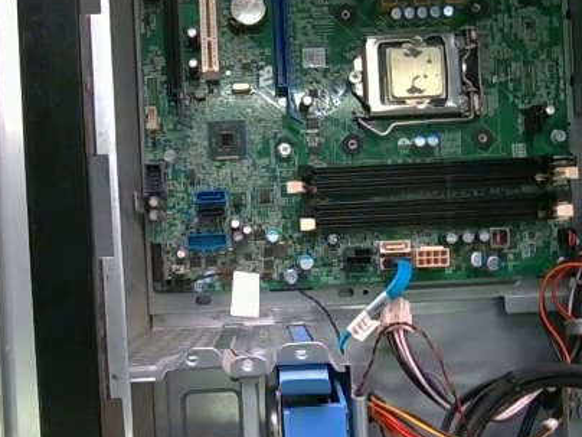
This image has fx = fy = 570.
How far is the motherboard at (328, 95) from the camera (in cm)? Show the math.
True size ~ 24.5 cm
Edges: (141, 102), (567, 88)
Apparent size = sqrt((567 - 141)**2 + (102 - 88)**2) = 426 px
Distance = focal length * true size / apparent size = 570 * 24.5 / 426 = 32.8 cm
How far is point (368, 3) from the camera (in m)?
0.33
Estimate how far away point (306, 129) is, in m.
0.33
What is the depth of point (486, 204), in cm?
32.1
